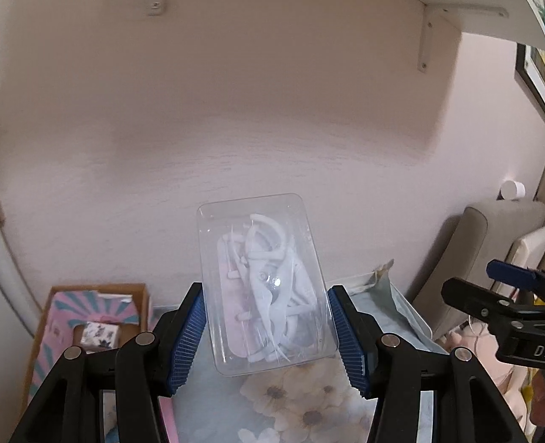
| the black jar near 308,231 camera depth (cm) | Not in this picture. |
